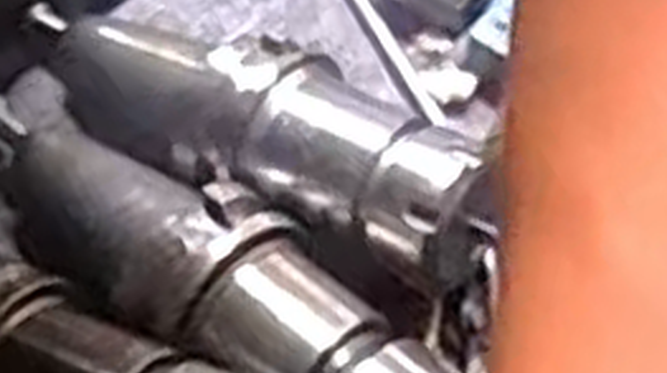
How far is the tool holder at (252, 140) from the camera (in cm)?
50.8
